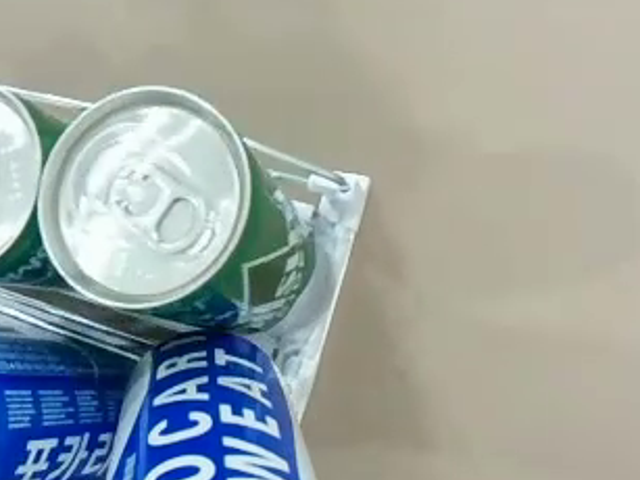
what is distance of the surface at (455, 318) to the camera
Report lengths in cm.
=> 29.1
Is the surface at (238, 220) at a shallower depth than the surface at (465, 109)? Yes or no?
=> yes
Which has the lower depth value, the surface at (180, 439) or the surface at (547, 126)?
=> surface at (180, 439)
